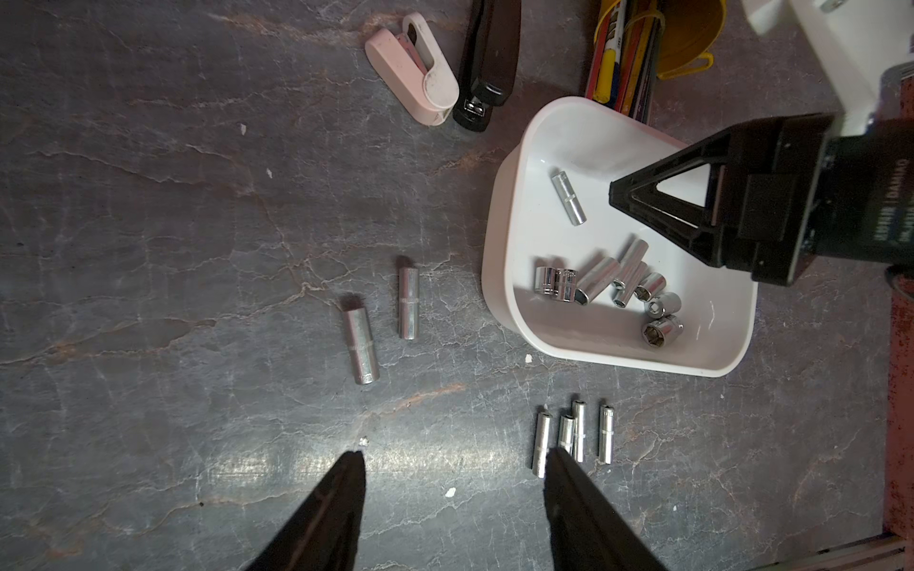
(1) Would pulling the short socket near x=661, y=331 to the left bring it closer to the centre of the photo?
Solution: yes
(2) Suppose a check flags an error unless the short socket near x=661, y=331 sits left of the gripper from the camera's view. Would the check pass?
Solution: no
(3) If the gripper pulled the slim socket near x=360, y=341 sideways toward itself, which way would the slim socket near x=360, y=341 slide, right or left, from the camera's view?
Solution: right
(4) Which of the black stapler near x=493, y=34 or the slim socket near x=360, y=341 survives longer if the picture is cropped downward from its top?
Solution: the slim socket
